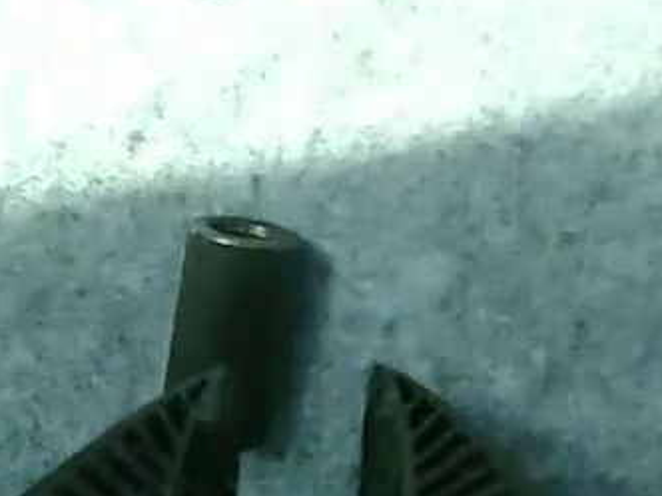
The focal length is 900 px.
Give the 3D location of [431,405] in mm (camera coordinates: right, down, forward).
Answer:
(14, 22, 125)

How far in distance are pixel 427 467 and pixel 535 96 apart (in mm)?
55

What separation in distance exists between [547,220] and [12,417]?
10.8 centimetres

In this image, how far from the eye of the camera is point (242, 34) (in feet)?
0.47

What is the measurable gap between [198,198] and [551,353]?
6.3 cm

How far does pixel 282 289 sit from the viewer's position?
14.4 cm

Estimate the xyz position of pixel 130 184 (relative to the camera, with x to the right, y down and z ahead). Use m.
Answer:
(-0.035, -0.011, 0.156)

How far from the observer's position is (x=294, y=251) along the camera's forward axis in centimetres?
14.4

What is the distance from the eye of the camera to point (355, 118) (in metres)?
0.14

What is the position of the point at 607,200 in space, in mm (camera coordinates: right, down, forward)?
(39, -7, 130)

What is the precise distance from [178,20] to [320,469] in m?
0.08

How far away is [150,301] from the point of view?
6.23 inches

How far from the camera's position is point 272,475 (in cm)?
15.6

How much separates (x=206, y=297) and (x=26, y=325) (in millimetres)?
48

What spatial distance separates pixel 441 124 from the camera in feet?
0.45

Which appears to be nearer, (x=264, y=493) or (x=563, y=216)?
(x=563, y=216)

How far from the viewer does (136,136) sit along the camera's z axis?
15.4cm

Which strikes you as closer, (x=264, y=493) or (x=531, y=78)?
(x=531, y=78)

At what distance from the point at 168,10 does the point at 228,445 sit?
0.242 ft

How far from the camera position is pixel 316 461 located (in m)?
0.15
